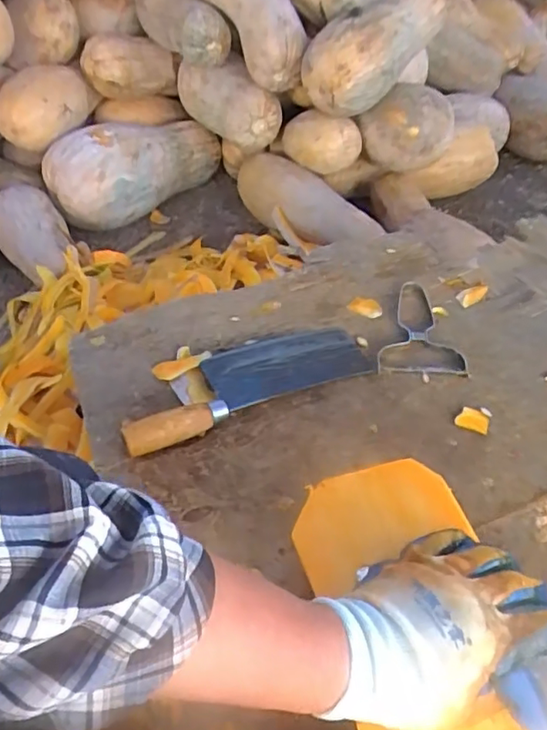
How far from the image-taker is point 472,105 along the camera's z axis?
1.430m

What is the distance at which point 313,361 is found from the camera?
624 millimetres

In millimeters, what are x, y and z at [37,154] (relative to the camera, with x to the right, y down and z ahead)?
(-473, -421, 1168)

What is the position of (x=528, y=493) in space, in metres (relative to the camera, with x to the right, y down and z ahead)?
(0.225, 0.113, 0.515)

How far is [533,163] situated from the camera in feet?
4.905

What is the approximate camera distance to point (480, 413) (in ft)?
1.889

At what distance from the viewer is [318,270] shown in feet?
2.427

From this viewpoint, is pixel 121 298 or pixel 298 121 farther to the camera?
pixel 298 121

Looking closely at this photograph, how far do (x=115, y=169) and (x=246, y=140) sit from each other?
0.279 meters

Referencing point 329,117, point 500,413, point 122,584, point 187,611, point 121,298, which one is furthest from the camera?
point 329,117

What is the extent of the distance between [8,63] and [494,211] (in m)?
1.092

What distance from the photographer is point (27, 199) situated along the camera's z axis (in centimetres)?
111.2

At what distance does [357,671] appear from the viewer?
32.5 cm

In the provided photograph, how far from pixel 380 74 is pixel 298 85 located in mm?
174

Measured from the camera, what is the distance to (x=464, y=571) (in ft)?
1.182

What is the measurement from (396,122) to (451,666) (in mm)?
1083

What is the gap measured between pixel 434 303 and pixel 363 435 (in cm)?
21.3

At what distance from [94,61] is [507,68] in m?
1.132

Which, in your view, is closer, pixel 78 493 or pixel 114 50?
pixel 78 493

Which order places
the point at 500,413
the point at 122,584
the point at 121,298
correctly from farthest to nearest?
the point at 121,298 > the point at 500,413 > the point at 122,584

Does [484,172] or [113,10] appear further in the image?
[484,172]

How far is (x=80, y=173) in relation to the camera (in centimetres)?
110.4

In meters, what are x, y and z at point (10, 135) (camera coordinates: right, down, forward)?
(-0.501, -0.436, 1.111)
